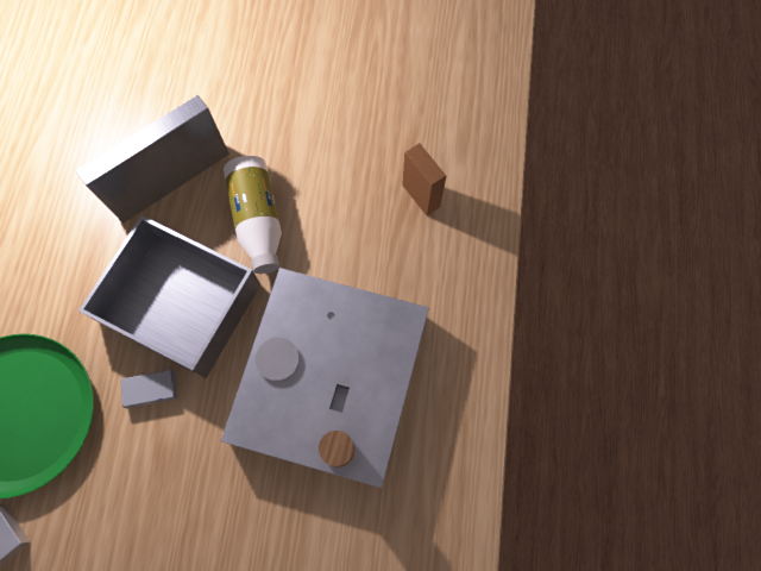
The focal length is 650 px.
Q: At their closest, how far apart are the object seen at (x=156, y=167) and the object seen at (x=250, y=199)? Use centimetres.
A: 3.1
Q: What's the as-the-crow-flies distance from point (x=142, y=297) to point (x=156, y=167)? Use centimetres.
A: 15.3
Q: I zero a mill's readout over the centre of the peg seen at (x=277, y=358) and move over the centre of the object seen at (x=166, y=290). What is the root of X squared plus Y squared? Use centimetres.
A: 14.5
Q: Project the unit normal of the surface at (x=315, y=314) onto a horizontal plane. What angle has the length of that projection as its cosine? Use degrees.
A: 90
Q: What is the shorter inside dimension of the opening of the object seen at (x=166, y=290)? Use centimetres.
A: 11.8
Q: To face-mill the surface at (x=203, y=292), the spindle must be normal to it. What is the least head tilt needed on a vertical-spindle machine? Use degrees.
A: 0
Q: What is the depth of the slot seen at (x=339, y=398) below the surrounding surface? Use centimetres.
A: 1.8
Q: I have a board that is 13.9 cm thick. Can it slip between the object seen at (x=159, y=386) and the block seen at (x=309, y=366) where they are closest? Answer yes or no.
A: No.
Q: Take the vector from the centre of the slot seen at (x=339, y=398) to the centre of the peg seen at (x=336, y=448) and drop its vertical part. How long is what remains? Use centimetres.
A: 5.3
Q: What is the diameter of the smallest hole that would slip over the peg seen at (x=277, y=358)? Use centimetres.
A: 4.6
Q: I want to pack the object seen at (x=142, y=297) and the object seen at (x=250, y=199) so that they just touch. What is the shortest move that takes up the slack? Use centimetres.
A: 0.4
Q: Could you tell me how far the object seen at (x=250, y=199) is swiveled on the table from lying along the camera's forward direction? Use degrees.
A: 14
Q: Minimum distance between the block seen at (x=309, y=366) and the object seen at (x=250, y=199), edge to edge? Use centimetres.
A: 0.9
